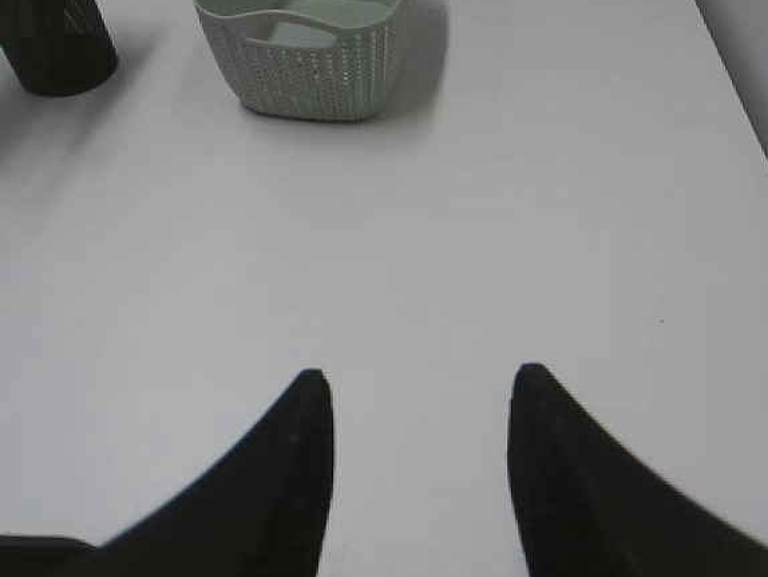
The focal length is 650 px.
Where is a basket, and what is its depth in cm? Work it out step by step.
Pixel: (311, 51)
Opposite edges: (213, 52), (404, 52)
Span in pixels = 404 - 213 = 191 px
Physical span: about 13.6 cm
Depth = focal length * physical span / span in pixels = 650 * 13.6 / 191 = 46.3 cm
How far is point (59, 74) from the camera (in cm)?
51.0
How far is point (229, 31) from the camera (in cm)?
44.6
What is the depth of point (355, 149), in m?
0.494
